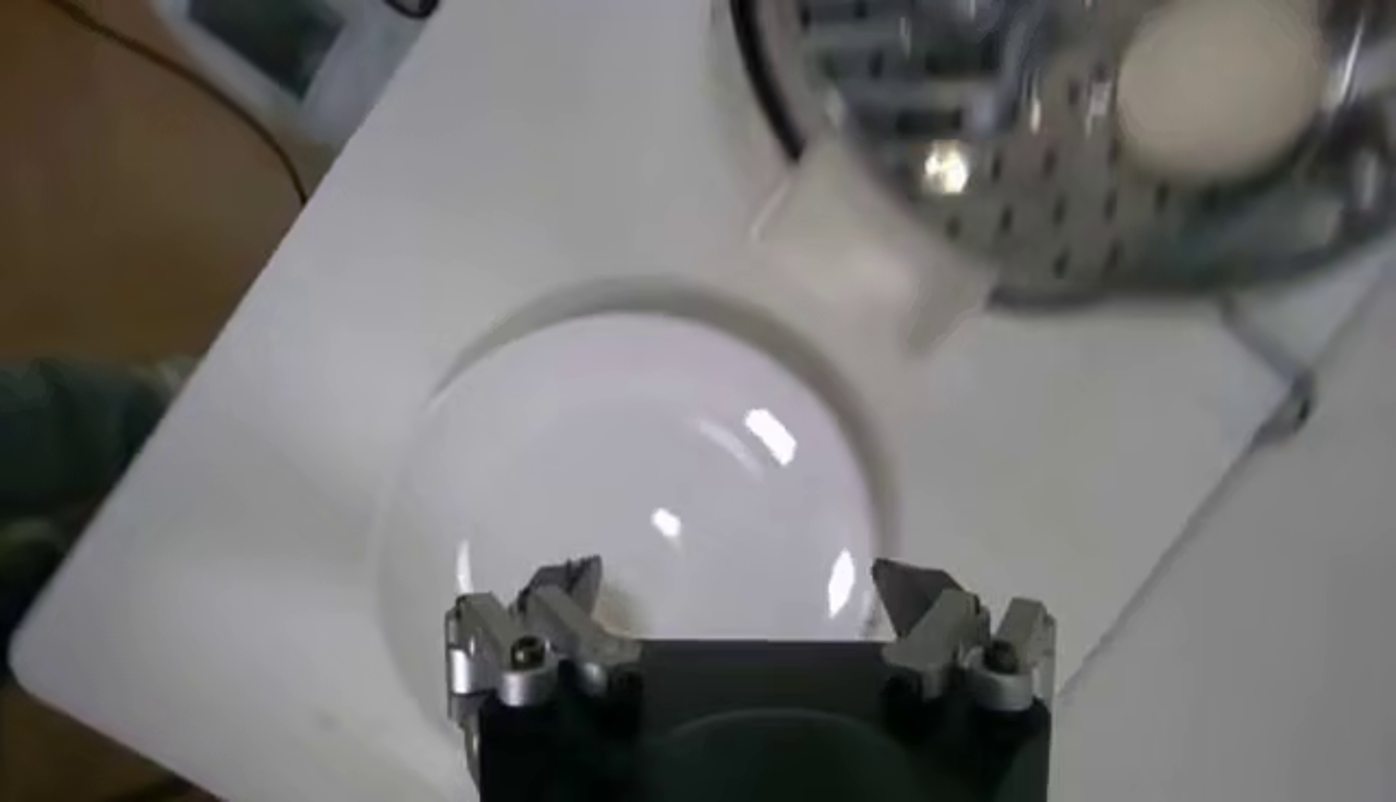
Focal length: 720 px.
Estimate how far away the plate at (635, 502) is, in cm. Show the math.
Real span ≈ 30.0 cm
Edge pixels: (391, 525), (853, 460)
Span in the image = √((853 - 391)² + (525 - 460)²) = 467 px
Distance = focal length · real span / span in the image = 720 · 30.0 / 467 = 46.3 cm
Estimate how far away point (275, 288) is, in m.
0.43
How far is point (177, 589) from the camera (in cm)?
45.2
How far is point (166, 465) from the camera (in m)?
0.44
